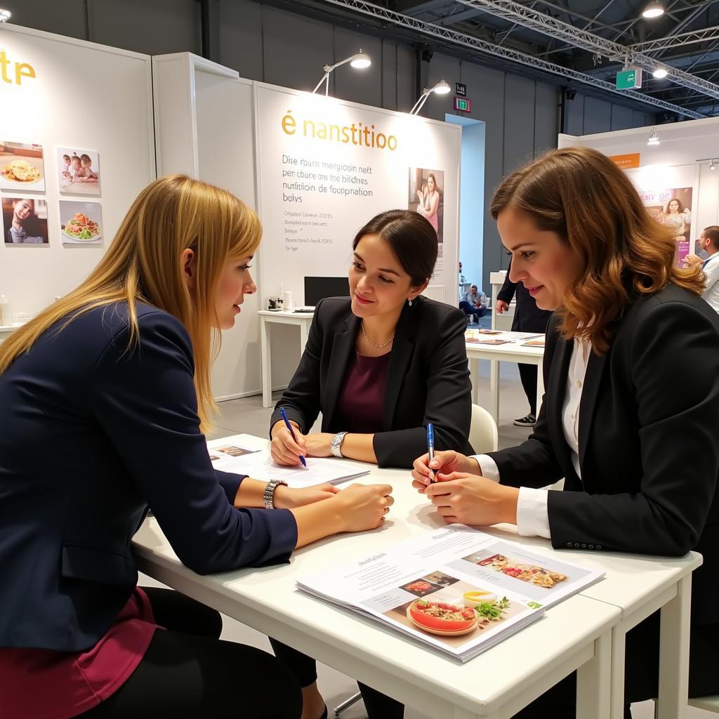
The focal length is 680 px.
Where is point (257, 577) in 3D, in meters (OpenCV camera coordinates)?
(-0.17, 0.36, 1.14)

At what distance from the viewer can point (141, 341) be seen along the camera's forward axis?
107 cm

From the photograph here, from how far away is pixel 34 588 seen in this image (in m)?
1.01

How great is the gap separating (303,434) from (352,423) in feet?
0.52

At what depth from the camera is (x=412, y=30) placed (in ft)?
29.8

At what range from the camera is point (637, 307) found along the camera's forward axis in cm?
125

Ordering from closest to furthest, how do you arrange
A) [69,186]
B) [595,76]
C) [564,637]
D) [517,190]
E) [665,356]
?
[564,637] < [665,356] < [517,190] < [69,186] < [595,76]

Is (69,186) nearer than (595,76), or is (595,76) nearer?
(69,186)

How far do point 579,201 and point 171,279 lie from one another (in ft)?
2.55

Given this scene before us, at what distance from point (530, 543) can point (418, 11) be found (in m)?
9.08

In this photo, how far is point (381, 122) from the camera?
745 cm

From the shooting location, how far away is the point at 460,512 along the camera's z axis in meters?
1.32

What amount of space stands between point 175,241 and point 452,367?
1.02 m

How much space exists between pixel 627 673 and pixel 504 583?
44 centimetres

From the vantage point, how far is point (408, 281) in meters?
2.10

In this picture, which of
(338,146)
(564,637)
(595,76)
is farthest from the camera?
(595,76)

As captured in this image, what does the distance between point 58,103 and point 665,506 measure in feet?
17.4

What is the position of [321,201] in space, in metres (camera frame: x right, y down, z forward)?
(-0.38, -1.61, 6.98)

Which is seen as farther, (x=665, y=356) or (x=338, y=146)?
(x=338, y=146)

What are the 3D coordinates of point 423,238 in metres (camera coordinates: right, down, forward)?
(0.20, -0.37, 2.10)

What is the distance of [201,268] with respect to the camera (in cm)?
129

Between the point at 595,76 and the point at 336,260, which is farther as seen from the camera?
the point at 595,76

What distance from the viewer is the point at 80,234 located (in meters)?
5.32
